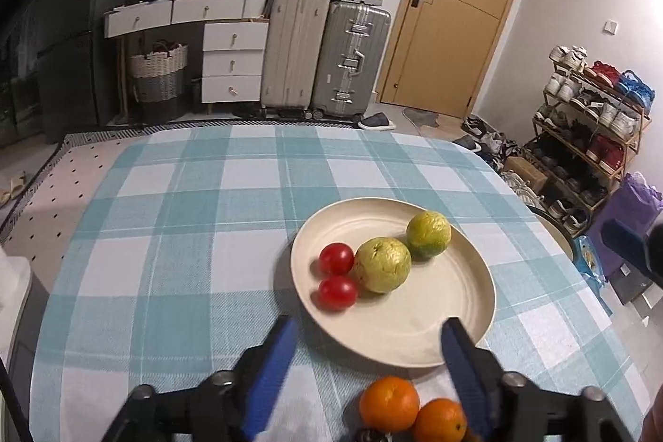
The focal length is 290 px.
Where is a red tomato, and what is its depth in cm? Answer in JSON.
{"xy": [335, 259], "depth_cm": 29.0}
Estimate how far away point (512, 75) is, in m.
2.217
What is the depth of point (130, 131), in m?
1.264
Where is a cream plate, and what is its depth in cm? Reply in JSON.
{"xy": [393, 328], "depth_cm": 27.4}
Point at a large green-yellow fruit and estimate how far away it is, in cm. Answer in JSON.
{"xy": [382, 259], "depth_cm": 27.3}
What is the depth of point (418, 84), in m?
2.449
